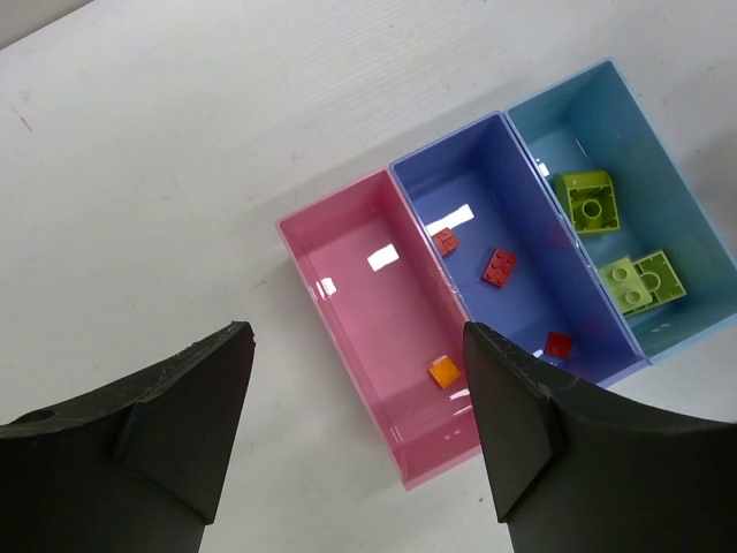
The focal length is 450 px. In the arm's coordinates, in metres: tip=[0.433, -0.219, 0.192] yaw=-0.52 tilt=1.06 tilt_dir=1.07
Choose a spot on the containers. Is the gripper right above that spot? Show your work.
Containers: pixel (303, 272)
Where the gripper would land: (374, 347)
Offset right in the image ≈ -0.039 m
Offset up in the image ≈ 0.041 m
Image right, in the arm's axes = (cos(yaw), sin(yaw)) = (cos(-0.52), sin(-0.52)) = (0.868, -0.497)
Image up, in the arm's axes = (-sin(yaw), cos(yaw)) = (0.497, 0.868)
Move = offset right * image right + offset up * image up = -0.039 * (0.868, -0.497) + 0.041 * (0.497, 0.868) = (-0.013, 0.055) m
Target = tip + move = (0.433, -0.219) + (-0.013, 0.055) = (0.420, -0.164) m
Distance to move = sqrt((-0.013)^2 + 0.055^2) = 0.057 m
Lined up (within 0.02 m)? 0.057 >= 0.02, so no
